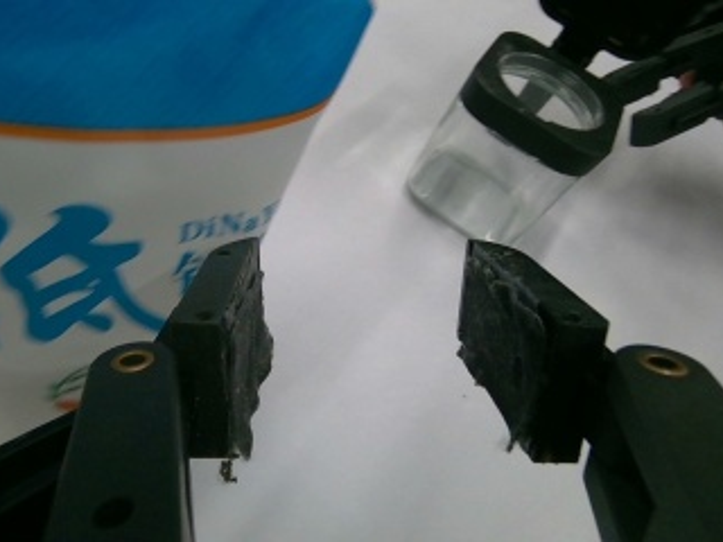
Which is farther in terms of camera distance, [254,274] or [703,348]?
[703,348]

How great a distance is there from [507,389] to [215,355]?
2.01 inches

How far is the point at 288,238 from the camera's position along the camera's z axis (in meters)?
0.245

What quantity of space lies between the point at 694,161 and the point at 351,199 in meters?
0.324

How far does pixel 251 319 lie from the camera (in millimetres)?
93

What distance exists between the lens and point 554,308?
3.10 inches

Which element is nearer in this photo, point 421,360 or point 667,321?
point 421,360

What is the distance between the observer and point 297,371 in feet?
0.685

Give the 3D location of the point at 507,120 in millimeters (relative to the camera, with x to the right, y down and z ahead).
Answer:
(65, -68, 228)

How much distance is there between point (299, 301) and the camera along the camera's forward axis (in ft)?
0.748

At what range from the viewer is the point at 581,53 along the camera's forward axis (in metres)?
0.272

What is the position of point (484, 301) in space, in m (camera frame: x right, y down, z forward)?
(0.024, 0.006, 0.099)

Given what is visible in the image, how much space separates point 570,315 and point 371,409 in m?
0.147

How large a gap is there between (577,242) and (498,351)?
25.5cm

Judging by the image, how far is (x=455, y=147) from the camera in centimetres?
25.4

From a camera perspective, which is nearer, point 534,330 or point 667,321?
point 534,330

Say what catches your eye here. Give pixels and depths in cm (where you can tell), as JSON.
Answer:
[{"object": "jar", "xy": [516, 136], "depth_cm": 23.1}, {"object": "bag", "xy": [64, 170]}]

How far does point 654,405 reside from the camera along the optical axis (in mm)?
64
